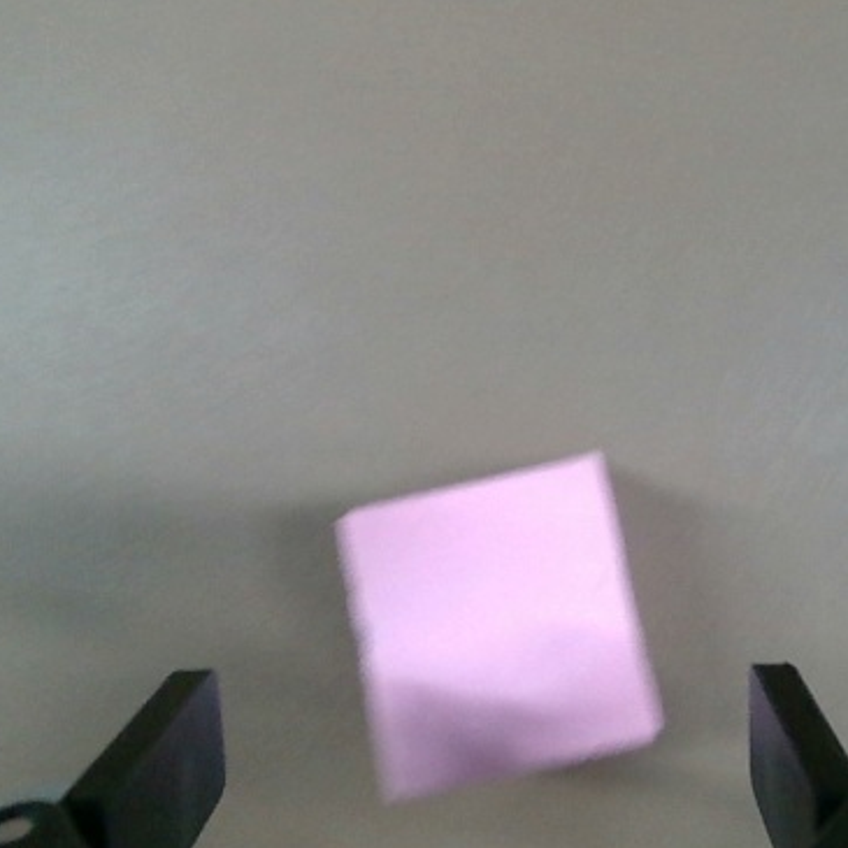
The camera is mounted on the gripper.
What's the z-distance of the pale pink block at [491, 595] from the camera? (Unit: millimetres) around 198mm
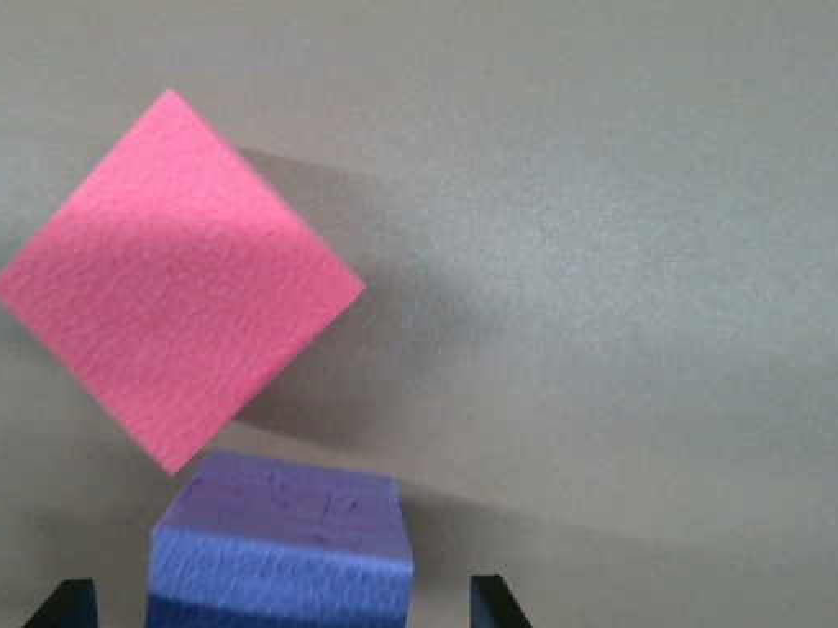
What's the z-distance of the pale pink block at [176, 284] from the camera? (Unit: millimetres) around 136mm
